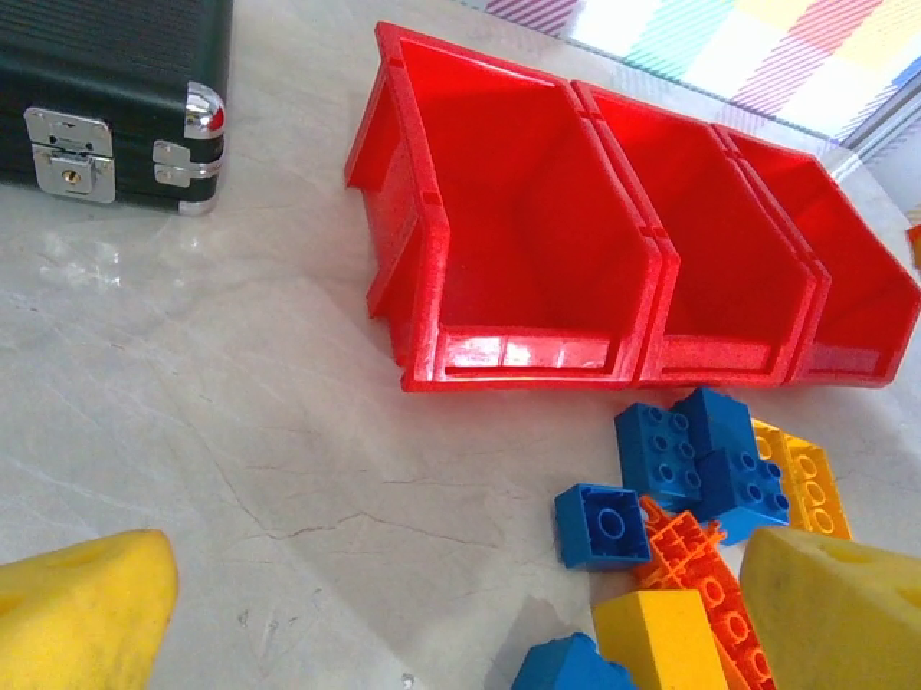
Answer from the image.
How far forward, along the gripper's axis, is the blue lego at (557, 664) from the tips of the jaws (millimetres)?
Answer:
Around 57 millimetres.
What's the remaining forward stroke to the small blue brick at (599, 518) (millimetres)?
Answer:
Around 116 millimetres.
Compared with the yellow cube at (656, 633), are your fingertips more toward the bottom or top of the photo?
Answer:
Top.
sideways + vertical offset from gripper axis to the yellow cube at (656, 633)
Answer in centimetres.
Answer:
Right: 7.6 centimetres, down: 11.7 centimetres.
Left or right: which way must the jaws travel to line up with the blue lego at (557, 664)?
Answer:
Right.
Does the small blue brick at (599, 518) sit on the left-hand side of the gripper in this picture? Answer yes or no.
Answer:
No.
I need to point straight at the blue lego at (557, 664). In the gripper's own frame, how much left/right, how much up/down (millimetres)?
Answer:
Right: 36 millimetres, down: 111 millimetres.
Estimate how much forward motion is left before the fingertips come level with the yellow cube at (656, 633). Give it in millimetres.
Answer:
Around 74 millimetres.
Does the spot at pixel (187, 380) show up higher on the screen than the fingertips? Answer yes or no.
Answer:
Yes.
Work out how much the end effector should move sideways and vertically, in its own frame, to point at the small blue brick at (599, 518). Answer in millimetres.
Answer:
Right: 62 millimetres, down: 99 millimetres.
